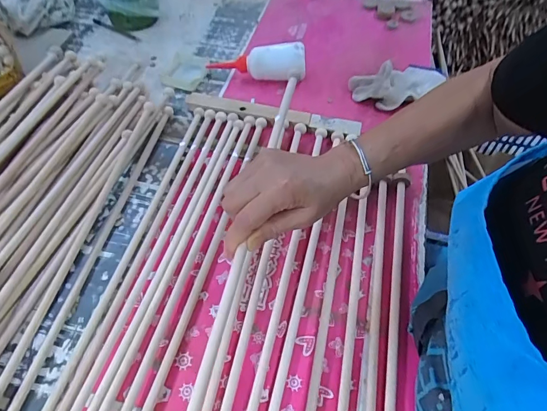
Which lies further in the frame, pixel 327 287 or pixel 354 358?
pixel 327 287

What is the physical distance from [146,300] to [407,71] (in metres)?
0.560

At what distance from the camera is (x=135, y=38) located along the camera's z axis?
802mm

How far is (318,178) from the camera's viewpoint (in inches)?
14.52

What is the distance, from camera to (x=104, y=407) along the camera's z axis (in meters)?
0.395

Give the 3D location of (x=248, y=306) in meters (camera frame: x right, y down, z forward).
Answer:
(-0.029, 0.117, 0.453)

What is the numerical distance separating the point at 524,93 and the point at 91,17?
2.792ft

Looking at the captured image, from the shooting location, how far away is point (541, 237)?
0.252 meters

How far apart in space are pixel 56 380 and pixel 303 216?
1.027ft

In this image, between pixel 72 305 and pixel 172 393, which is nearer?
pixel 172 393

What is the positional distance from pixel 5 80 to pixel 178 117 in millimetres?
271

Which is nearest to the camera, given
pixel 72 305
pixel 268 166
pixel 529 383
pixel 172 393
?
pixel 529 383

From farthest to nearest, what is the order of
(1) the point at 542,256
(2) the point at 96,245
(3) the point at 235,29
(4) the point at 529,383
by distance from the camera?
(3) the point at 235,29, (2) the point at 96,245, (1) the point at 542,256, (4) the point at 529,383

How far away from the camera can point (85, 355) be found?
1.389 feet

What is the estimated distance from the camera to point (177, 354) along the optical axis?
1.398 feet

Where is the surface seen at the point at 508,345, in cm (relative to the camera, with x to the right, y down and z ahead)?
(13.1, 7.8, 22.1)

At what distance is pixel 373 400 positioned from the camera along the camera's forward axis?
40.0 cm

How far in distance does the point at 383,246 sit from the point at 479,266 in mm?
264

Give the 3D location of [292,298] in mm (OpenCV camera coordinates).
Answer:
(22, 110, 466)

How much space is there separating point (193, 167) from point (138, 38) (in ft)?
1.286

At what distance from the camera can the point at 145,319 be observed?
0.446 metres

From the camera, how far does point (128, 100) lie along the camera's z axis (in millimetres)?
646
